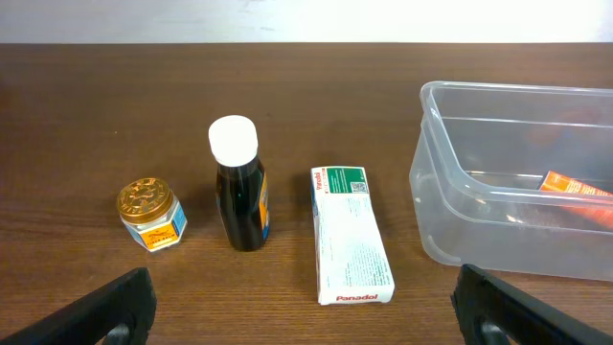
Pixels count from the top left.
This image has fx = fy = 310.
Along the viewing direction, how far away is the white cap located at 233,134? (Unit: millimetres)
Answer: The depth is 196 millimetres.
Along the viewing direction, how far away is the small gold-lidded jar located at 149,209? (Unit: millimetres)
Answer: The depth is 228 millimetres.
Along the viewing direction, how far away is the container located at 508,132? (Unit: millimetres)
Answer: The depth is 293 millimetres.
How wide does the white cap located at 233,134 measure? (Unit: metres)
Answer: It measures about 0.029 metres.
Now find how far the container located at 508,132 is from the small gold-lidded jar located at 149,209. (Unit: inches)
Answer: The distance is about 12.6 inches.
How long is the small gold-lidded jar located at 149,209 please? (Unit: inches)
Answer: 2.3 inches, roughly.
